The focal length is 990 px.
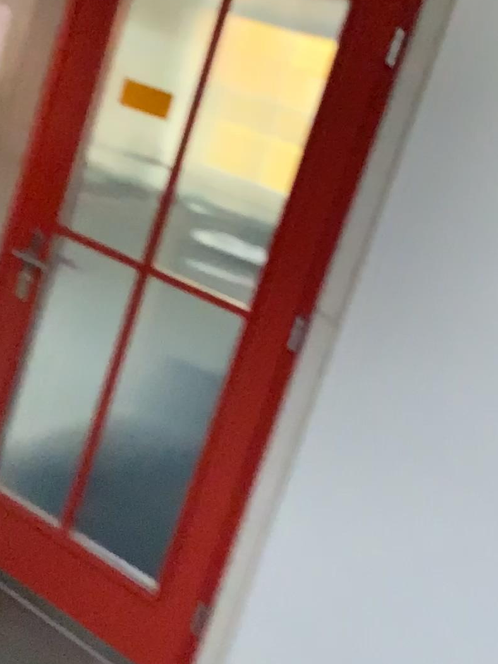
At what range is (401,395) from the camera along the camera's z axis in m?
2.44

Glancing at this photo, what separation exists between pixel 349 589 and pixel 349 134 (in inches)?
45.7

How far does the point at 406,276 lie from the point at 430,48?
547mm

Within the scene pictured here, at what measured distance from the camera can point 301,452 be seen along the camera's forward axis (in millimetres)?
2565

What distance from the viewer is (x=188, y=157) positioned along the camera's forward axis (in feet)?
9.15

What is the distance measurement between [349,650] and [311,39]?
1.58m

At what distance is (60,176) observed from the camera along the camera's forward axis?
3114 millimetres

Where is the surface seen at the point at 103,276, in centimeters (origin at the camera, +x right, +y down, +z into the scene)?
(-45, -17, 306)

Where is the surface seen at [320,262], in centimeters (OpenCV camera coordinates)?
(19, -18, 260)

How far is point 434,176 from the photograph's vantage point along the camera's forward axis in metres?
2.38

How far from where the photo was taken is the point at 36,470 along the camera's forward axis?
3.25 meters

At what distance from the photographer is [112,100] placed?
2.95 meters

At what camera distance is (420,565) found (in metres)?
2.42

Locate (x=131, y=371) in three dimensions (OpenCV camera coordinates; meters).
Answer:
(-0.35, 0.12, 2.94)

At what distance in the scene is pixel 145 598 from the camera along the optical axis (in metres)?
2.92
